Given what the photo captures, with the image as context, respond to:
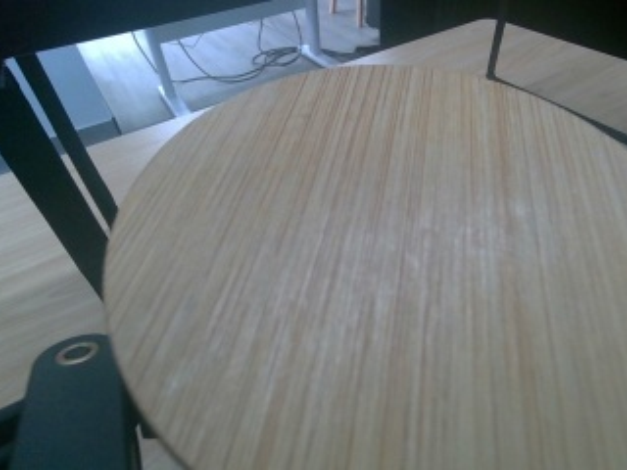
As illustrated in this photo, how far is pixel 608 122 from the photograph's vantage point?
0.418m

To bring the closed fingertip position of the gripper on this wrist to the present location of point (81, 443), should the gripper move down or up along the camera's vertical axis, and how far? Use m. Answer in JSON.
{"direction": "down", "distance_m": 0.021}

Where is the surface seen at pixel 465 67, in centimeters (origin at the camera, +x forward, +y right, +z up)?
(54.8, 20.0, 22.1)

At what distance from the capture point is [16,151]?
0.371ft

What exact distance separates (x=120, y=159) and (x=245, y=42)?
2.098 metres

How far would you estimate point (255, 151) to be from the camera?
8.0cm

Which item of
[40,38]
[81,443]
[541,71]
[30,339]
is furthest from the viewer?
[541,71]

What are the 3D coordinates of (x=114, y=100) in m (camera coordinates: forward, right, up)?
(1.953, -0.886, 0.600)

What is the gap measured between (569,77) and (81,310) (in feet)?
1.863

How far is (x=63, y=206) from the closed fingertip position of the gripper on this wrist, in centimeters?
9.2

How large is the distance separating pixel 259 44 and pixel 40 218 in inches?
83.91

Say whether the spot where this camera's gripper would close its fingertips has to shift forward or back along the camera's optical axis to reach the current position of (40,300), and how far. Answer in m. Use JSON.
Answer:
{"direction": "forward", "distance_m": 0.191}

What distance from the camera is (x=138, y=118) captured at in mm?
1811

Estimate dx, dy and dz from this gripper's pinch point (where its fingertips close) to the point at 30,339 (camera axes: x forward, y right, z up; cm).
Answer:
(16.7, -19.6, -5.9)

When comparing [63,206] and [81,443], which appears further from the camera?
[63,206]

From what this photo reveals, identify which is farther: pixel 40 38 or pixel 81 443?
pixel 40 38

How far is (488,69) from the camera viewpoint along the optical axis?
1.715 feet

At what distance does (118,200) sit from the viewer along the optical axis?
379 mm

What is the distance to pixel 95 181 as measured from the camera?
0.343m

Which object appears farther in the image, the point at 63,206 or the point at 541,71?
the point at 541,71

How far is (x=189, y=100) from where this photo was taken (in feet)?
6.051

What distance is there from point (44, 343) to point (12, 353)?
17 mm

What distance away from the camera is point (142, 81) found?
208.4 cm

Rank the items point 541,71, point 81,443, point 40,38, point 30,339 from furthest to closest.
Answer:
1. point 541,71
2. point 30,339
3. point 40,38
4. point 81,443

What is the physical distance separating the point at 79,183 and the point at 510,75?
0.500 metres

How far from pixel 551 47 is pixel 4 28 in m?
0.656

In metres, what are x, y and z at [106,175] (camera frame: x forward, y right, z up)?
(0.407, -0.192, 0.056)
